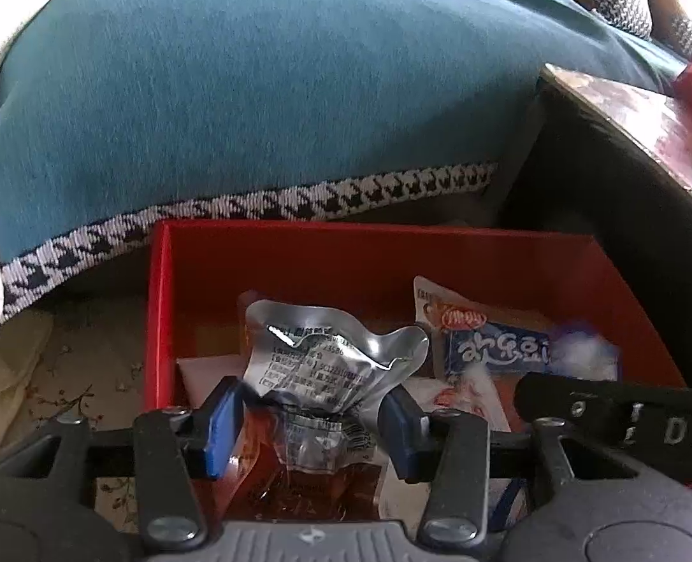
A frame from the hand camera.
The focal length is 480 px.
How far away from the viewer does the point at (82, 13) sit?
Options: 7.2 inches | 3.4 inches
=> 7.2 inches
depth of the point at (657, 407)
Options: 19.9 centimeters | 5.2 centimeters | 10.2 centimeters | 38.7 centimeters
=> 10.2 centimeters
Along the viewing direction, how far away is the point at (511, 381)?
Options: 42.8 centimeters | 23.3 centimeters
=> 23.3 centimeters
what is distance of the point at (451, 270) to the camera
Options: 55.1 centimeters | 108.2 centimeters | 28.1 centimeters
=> 28.1 centimeters
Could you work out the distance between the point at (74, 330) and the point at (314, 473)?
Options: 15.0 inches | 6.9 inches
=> 6.9 inches
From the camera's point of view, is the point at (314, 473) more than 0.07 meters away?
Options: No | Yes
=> Yes
